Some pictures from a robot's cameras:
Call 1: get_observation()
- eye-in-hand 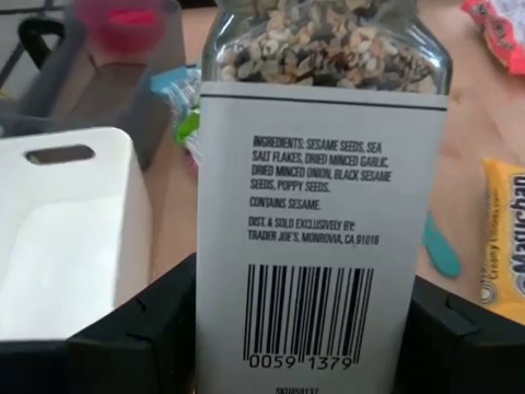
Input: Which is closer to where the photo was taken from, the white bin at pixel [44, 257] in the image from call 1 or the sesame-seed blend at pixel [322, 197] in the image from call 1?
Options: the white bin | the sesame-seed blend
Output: the sesame-seed blend
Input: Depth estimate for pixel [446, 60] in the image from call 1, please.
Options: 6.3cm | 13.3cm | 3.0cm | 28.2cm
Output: 6.3cm
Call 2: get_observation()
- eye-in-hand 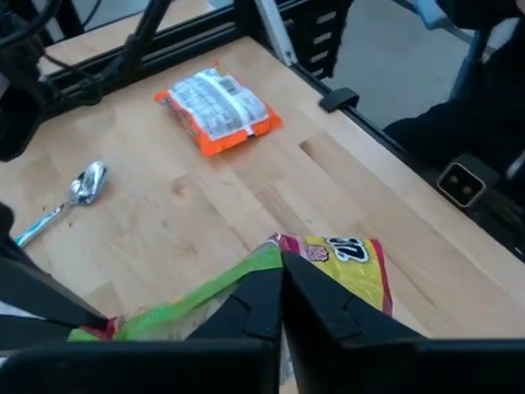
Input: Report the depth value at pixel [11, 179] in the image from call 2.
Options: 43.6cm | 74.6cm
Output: 43.6cm
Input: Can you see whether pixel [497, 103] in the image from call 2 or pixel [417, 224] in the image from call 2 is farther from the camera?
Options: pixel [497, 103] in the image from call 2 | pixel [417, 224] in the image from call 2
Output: pixel [497, 103] in the image from call 2
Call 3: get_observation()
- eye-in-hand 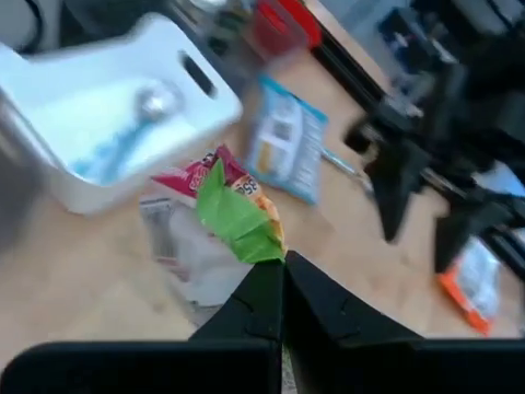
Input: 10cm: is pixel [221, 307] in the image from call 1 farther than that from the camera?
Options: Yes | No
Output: No
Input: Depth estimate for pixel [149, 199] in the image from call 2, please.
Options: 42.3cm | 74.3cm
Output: 42.3cm
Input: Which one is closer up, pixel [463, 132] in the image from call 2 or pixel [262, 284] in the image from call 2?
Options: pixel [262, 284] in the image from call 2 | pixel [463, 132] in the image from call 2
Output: pixel [262, 284] in the image from call 2
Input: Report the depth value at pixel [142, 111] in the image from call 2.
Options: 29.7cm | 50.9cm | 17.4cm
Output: 50.9cm
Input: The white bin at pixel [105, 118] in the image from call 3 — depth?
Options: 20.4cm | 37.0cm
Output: 37.0cm
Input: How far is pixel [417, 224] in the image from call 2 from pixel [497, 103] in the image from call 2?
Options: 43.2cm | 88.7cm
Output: 43.2cm
